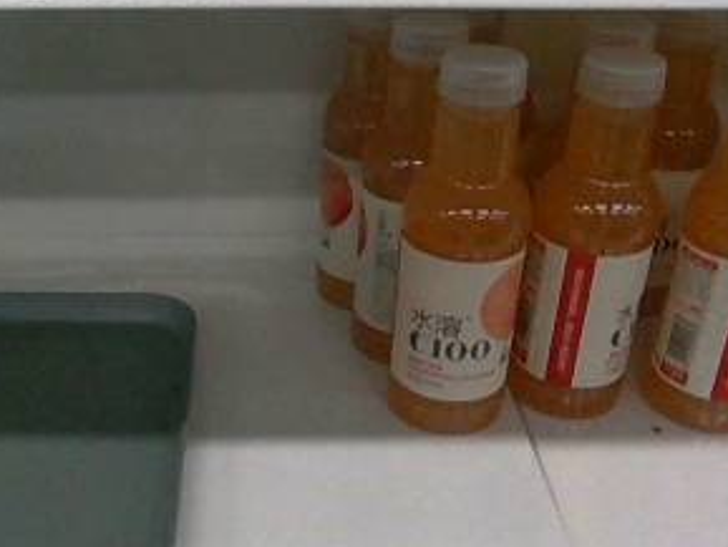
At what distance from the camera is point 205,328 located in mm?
614

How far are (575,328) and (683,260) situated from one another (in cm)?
6.3

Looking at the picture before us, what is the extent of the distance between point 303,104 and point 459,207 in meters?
0.193

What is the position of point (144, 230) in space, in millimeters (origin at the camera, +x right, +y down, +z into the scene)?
(-149, -30, 675)

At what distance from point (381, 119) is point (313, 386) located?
15.7 cm

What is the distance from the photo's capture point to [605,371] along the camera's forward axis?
0.552 meters

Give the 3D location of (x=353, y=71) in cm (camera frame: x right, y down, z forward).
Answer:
(-0.7, -11.8, 59.3)

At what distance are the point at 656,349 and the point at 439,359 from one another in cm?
12.3

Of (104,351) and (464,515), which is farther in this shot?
(104,351)

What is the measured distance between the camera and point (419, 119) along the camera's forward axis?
53.9 centimetres

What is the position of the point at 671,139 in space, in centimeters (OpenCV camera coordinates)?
(15.9, -7.0, 55.0)

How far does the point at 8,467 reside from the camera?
19.16 inches

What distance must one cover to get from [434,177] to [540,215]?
62 millimetres

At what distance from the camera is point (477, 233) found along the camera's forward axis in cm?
49.6

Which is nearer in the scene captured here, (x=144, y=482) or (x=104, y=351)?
(x=144, y=482)

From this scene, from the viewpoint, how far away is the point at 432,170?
50.2 cm

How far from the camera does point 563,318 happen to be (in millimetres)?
535

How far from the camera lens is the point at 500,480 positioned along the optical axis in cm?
51.4

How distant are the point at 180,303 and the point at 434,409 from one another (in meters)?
0.171

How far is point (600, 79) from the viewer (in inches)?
19.58
